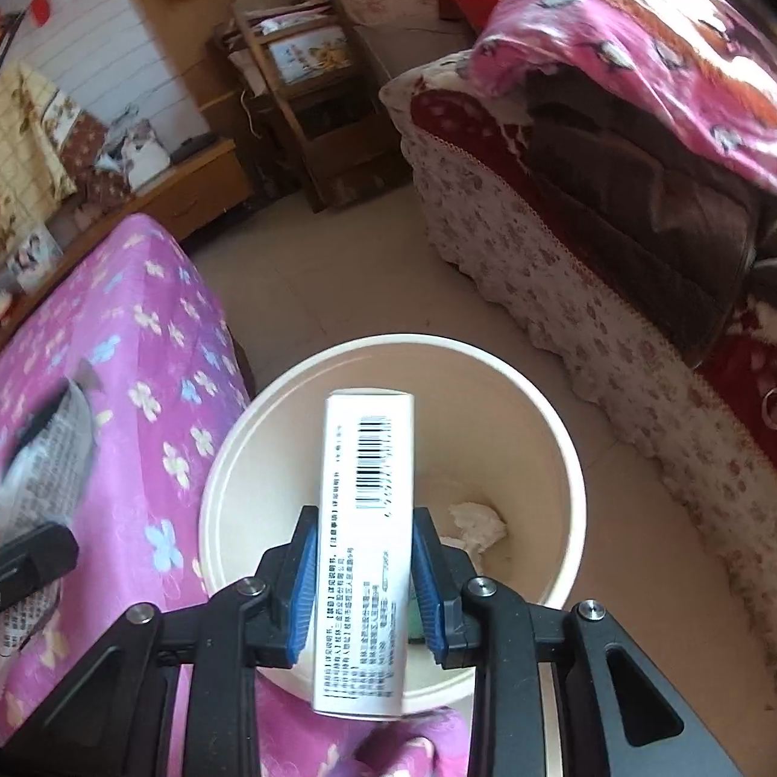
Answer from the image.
width across the tall white barcode box: 2.5 cm
the bin distance from lens: 22.1 cm
distance between the tall white barcode box @ (365, 536) and the bin @ (533, 415): 17.1 cm
the pouch distance from viewpoint: 21.6 cm
